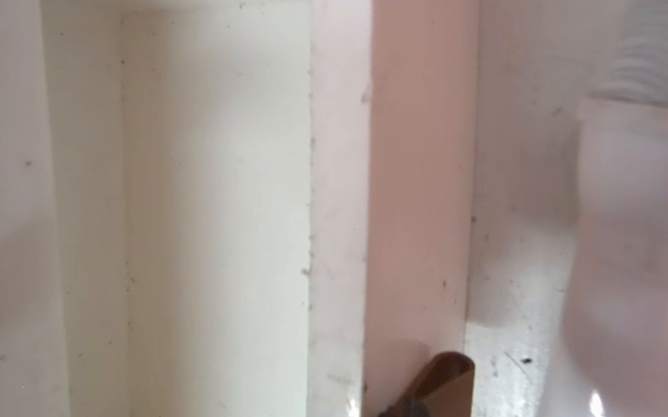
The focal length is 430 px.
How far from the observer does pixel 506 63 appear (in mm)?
132

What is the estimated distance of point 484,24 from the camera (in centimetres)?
13.4

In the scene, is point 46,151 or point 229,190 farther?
point 229,190

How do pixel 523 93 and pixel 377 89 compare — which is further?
pixel 523 93

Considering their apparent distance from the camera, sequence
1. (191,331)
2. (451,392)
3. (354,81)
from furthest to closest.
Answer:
1. (191,331)
2. (451,392)
3. (354,81)

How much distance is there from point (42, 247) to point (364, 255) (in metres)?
0.112

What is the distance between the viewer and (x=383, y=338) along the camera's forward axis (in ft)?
0.290

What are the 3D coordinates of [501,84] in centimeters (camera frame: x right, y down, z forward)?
(5.5, -3.8, 13.4)

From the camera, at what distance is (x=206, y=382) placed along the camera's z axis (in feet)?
0.731

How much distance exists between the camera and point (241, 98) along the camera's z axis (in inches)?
7.31

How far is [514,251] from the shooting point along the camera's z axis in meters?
0.138

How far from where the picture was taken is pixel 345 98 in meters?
0.080

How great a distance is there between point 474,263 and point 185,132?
0.454ft

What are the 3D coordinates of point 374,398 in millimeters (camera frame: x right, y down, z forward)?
(9, 35, 87)

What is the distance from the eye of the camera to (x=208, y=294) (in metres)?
0.213

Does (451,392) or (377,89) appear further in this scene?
(451,392)

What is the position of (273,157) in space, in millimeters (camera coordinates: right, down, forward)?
(-23, -20, 181)

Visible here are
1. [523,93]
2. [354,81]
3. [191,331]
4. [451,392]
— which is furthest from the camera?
[191,331]

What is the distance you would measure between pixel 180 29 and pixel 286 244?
100 mm

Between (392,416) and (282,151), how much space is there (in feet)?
0.368

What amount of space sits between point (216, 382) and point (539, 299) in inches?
6.08

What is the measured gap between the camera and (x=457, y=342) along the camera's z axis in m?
0.136

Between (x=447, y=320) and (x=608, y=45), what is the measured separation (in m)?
0.089
